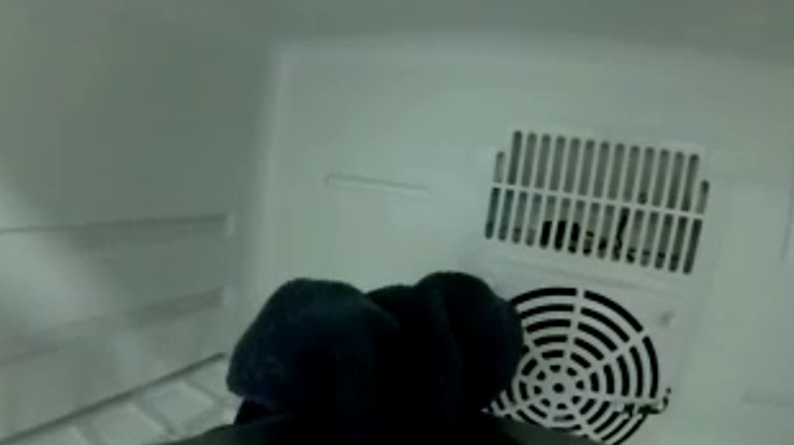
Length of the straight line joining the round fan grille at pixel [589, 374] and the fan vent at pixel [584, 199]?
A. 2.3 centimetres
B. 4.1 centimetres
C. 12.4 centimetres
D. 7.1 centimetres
D
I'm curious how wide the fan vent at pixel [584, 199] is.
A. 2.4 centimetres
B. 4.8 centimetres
B
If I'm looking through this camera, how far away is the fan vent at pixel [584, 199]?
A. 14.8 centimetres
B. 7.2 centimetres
A
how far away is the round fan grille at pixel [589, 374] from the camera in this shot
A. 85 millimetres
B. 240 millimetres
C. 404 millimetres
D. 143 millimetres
D
